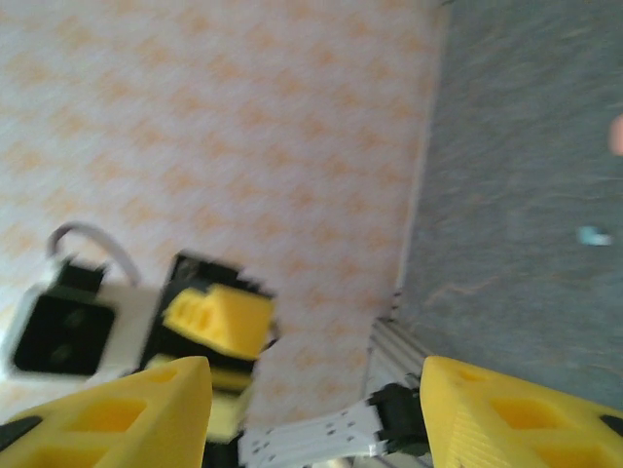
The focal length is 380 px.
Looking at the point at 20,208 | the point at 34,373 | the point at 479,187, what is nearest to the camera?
the point at 34,373

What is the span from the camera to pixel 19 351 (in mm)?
180

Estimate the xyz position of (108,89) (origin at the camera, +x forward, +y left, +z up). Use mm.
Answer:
(659, 362, 247)

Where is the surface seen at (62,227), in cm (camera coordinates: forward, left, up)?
(67.0, 44.9, 0.6)

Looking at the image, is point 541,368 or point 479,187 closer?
point 541,368

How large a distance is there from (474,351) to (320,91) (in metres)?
0.555

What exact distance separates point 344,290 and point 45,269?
0.578 meters

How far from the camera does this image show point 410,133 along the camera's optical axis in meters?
0.840

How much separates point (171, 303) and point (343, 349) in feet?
2.361

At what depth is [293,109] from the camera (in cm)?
75.9

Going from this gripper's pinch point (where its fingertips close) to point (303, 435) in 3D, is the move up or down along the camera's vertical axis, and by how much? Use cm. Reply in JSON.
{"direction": "down", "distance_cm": 23.5}

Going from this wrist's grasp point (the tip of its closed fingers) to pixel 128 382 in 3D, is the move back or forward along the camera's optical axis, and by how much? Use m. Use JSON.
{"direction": "back", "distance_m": 0.018}

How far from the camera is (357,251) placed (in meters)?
0.847

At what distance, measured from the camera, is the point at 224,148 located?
73.1 centimetres

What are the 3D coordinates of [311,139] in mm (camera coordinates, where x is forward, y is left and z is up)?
(779, 7, 186)

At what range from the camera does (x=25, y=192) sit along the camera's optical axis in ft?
2.122

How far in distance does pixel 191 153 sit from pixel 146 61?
17.4 cm

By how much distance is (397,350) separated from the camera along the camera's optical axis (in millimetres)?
775

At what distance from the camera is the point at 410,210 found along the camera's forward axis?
868 millimetres

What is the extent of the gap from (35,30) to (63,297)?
0.647m

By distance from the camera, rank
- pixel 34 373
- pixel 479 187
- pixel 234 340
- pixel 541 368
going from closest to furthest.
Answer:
pixel 234 340, pixel 34 373, pixel 541 368, pixel 479 187

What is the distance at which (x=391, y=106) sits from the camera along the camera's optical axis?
0.818 meters

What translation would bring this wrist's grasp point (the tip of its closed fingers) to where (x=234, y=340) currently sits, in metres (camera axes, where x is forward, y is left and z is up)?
(0.069, 0.035, -0.012)

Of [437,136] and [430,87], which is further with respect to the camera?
[430,87]

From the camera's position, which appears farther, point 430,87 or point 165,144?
point 430,87

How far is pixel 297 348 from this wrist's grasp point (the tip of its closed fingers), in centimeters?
78.1

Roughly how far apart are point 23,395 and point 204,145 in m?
0.567
